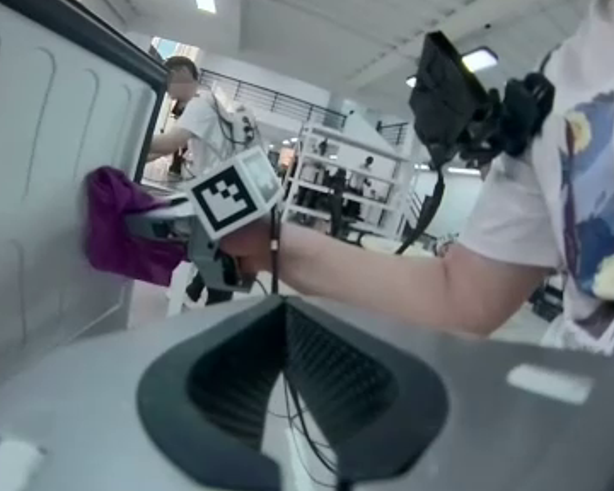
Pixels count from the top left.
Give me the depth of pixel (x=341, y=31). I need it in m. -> 2.12
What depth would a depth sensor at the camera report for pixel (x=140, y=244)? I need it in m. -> 0.29
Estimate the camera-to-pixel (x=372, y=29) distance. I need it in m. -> 2.00
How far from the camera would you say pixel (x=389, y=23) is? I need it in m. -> 1.82
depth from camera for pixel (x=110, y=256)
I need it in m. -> 0.27
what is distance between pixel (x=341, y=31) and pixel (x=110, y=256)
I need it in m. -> 3.00
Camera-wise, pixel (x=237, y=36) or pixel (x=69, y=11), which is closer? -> pixel (x=69, y=11)
